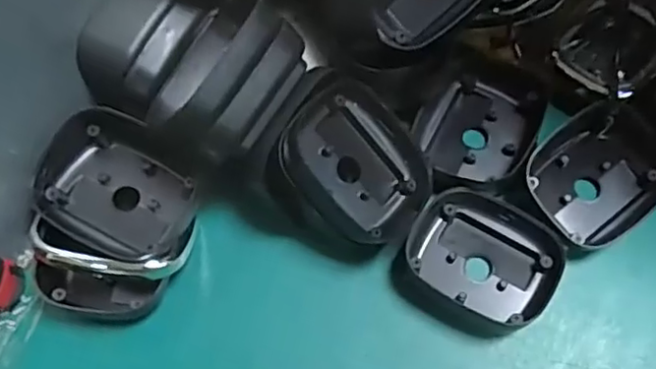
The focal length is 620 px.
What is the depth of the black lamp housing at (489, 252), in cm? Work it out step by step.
Edges: (414, 224), (551, 298)
Actual size ≈ 12.8 cm
Size in pixels = √((551 - 414)² + (298 - 224)²) = 156 px
Depth = focal length × actual size / size in pixels = 620 × 12.8 / 156 = 50.9 cm
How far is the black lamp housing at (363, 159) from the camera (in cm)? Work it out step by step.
Edges: (295, 112), (411, 225)
Actual size ≈ 12.8 cm
Size in pixels = √((411 - 295)² + (225 - 112)²) = 162 px
Depth = focal length × actual size / size in pixels = 620 × 12.8 / 162 = 49.0 cm
